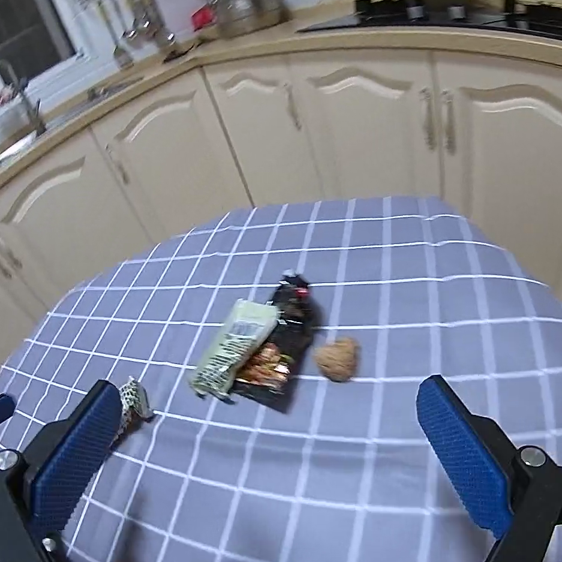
* **the green wrapper longest dimension:** 7.4cm
* **measured distance the table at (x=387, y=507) to the green wrapper at (x=234, y=345):** 14.0cm
* **range to the table:** 14.8cm
* **the green wrapper camera depth:** 24.0cm
